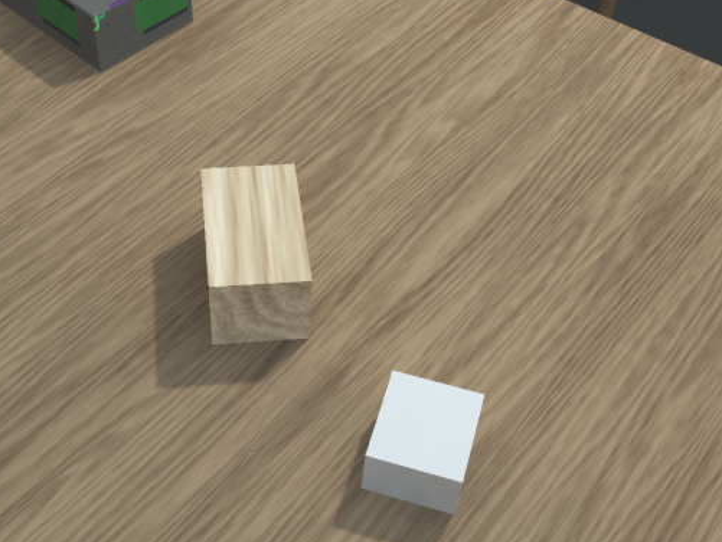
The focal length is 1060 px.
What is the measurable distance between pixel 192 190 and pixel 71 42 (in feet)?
0.396

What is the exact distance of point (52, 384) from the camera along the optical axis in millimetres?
402

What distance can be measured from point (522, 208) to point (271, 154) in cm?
11.8

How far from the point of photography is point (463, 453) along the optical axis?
369 millimetres

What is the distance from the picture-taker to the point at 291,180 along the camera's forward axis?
0.437 m

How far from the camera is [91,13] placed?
0.508 meters

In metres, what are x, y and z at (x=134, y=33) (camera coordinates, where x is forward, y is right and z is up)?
(0.536, -0.115, 0.120)

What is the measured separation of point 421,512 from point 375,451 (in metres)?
0.030

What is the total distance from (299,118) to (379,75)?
0.054m

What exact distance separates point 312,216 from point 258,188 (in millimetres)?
46

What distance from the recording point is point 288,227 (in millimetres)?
419

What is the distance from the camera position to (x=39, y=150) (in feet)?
1.609

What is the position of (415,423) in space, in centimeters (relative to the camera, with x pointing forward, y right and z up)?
(37.6, 1.9, -5.4)

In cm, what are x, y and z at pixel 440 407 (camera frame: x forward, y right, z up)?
(38.2, 2.8, -4.9)

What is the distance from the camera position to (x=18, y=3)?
21.75 inches

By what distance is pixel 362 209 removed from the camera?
1.570 ft

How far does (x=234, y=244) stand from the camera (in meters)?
0.411
